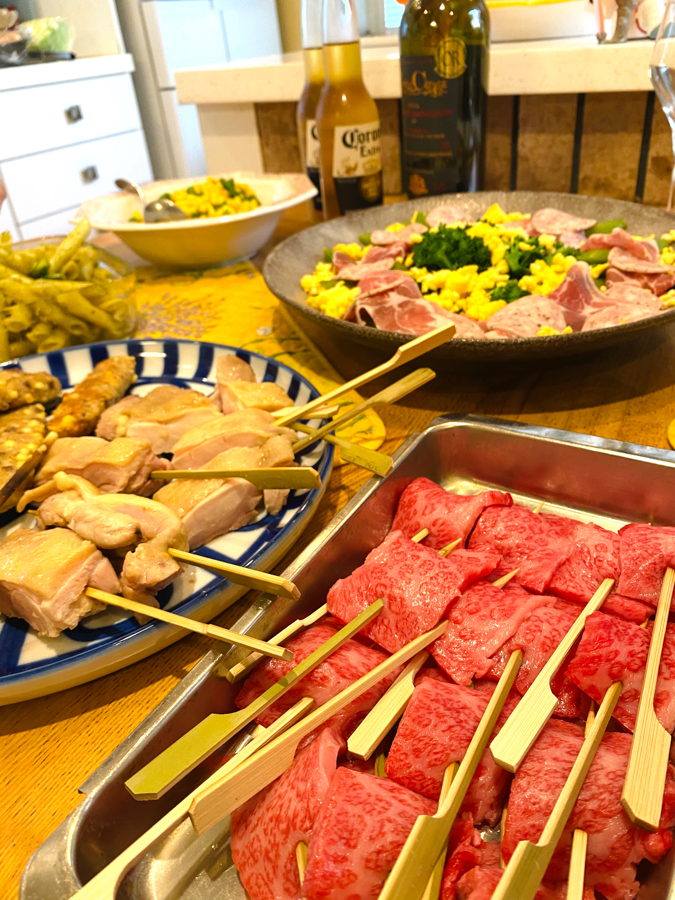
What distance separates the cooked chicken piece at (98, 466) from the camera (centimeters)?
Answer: 39.4
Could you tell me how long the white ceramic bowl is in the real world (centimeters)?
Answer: 19.3
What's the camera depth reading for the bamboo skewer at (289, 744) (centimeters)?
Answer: 28.6
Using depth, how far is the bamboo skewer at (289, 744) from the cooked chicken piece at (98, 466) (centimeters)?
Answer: 16.7
